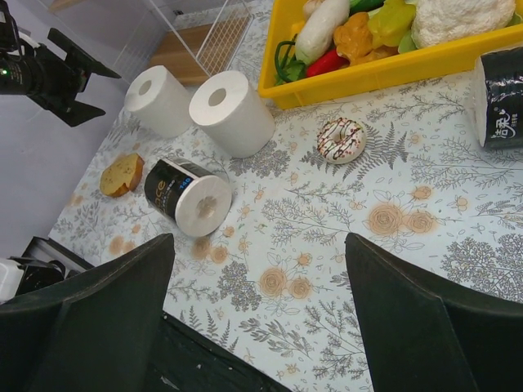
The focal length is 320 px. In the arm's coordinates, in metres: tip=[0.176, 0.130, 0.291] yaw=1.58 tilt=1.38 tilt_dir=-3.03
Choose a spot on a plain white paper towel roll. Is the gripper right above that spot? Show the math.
Plain white paper towel roll: at (227, 109)
Where the gripper would land: (374, 316)
Error right in the image ≈ -0.149 m
Error up in the image ≈ 0.293 m
Image right, in the arm's axes = (cos(yaw), sin(yaw)) = (cos(1.58), sin(1.58)) = (-0.009, 1.000)
Image up, in the arm's axes = (-sin(yaw), cos(yaw)) = (-1.000, -0.009)
Move = error right * image right + error up * image up = -0.149 * (-0.009, 1.000) + 0.293 * (-1.000, -0.009) = (-0.292, -0.152) m
Target = tip + move = (0.176, 0.130) + (-0.292, -0.152) = (-0.116, -0.022) m
Distance to move = sqrt((-0.292)^2 + (-0.152)^2) = 0.329 m
Lined up (within 0.02 m)? 0.329 >= 0.02, so no
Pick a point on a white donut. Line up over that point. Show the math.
White donut: at (341, 138)
Where the gripper would land: (374, 316)
Error right in the image ≈ -0.004 m
Error up in the image ≈ 0.241 m
Image right, in the arm's axes = (cos(yaw), sin(yaw)) = (cos(1.58), sin(1.58)) = (-0.009, 1.000)
Image up, in the arm's axes = (-sin(yaw), cos(yaw)) = (-1.000, -0.009)
Move = error right * image right + error up * image up = -0.004 * (-0.009, 1.000) + 0.241 * (-1.000, -0.009) = (-0.241, -0.006) m
Target = tip + move = (0.176, 0.130) + (-0.241, -0.006) = (-0.065, 0.124) m
Distance to move = sqrt((-0.241)^2 + (-0.006)^2) = 0.241 m
Lined up already (within 0.02 m)? 0.241 >= 0.02, so no
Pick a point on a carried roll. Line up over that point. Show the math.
Carried roll: at (193, 196)
Where the gripper would land: (374, 316)
Error right in the image ≈ -0.211 m
Error up in the image ≈ 0.168 m
Image right, in the arm's axes = (cos(yaw), sin(yaw)) = (cos(1.58), sin(1.58)) = (-0.009, 1.000)
Image up, in the arm's axes = (-sin(yaw), cos(yaw)) = (-1.000, -0.009)
Move = error right * image right + error up * image up = -0.211 * (-0.009, 1.000) + 0.168 * (-1.000, -0.009) = (-0.166, -0.213) m
Target = tip + move = (0.176, 0.130) + (-0.166, -0.213) = (0.010, -0.083) m
Distance to move = sqrt((-0.166)^2 + (-0.213)^2) = 0.270 m
Lined up already (within 0.02 m)? 0.270 >= 0.02, so no
